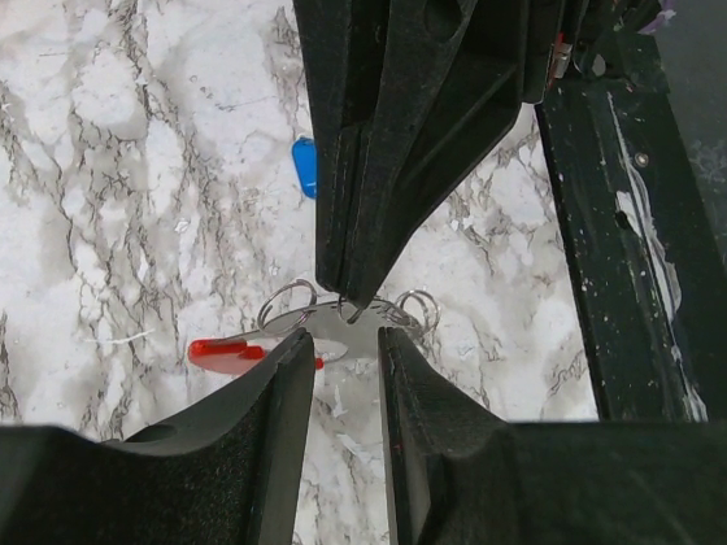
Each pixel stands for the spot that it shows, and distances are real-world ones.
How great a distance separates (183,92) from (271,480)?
35.7cm

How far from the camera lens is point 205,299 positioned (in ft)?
1.074

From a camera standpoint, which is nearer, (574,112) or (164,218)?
(164,218)

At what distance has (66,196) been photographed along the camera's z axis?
0.337 m

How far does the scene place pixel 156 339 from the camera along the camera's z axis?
1.032 ft

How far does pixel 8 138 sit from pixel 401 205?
33.2cm

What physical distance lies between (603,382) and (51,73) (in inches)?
17.64

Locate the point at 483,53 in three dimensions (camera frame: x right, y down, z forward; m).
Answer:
(0.032, -0.059, 0.137)

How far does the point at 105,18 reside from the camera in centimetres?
39.0

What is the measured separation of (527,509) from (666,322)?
40.0cm

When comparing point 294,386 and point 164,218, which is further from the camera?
point 164,218

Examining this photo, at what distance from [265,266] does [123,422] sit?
0.413 ft

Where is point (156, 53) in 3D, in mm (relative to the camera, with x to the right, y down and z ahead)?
(-157, -165, 385)

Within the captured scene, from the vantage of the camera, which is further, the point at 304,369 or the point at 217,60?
the point at 217,60

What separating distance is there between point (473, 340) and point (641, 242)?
164 mm

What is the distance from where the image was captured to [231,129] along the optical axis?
372 mm

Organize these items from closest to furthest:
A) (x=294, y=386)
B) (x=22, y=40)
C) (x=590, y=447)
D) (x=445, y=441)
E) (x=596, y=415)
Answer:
(x=590, y=447) < (x=445, y=441) < (x=294, y=386) < (x=596, y=415) < (x=22, y=40)

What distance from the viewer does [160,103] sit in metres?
0.371

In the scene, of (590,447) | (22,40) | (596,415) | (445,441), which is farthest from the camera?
(22,40)

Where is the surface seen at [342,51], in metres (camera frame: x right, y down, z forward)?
(-0.005, -0.050, 0.115)

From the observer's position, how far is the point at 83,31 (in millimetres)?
383

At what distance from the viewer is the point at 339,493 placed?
0.299 meters

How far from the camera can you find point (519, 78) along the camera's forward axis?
0.464 ft
